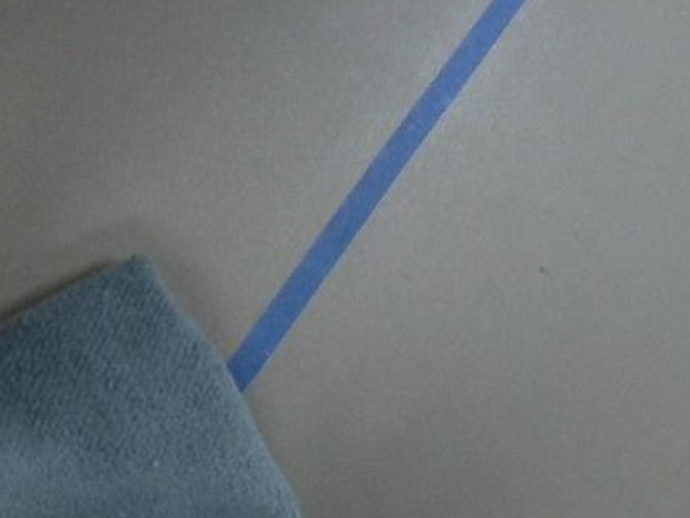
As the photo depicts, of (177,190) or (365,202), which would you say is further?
(365,202)

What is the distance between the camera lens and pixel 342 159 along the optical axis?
253mm

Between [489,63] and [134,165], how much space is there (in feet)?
0.438

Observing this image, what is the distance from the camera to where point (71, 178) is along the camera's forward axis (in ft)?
0.713

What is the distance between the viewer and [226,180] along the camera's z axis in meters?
0.237

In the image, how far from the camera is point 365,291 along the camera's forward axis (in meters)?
0.258

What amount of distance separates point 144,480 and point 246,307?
0.059m

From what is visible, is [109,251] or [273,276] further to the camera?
[273,276]

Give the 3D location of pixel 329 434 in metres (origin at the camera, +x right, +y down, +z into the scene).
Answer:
(-0.005, 0.058, 0.253)

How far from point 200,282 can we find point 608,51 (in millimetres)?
186

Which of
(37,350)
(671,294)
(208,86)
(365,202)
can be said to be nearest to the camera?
(37,350)

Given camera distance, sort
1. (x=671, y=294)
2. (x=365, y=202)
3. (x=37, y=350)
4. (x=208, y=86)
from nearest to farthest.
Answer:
(x=37, y=350)
(x=208, y=86)
(x=365, y=202)
(x=671, y=294)

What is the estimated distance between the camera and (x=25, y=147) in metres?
0.212

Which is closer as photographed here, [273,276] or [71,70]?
[71,70]

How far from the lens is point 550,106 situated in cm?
29.1

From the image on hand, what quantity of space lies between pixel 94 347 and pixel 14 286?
0.028m

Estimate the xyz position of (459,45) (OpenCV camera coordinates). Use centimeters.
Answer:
(4.1, -7.6, 27.2)

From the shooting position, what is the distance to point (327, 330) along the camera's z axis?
9.93 inches

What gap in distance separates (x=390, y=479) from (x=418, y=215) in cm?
9.2

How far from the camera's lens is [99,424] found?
0.725 feet

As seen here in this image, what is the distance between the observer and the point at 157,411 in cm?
22.8

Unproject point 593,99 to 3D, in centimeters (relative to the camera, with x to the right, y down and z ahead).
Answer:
(9.8, -6.3, 30.0)
